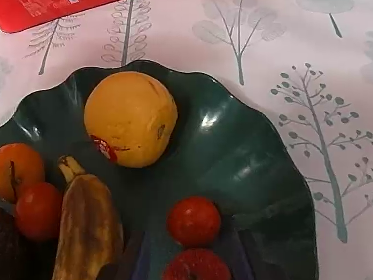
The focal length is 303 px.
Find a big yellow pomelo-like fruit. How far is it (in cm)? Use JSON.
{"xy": [131, 119], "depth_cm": 15.4}
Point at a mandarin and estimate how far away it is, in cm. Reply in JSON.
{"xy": [16, 171], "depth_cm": 16.4}
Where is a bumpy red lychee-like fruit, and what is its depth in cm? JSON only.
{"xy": [196, 279], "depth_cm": 13.5}
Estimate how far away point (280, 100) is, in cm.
20.2
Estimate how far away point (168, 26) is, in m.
0.246
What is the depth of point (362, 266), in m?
0.151
